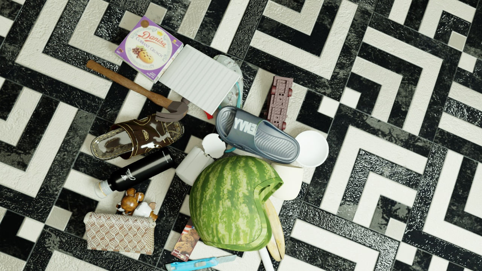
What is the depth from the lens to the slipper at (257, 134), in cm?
97.6
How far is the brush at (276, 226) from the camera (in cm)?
101.1
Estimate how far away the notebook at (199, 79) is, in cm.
101.4
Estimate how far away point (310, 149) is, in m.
1.029
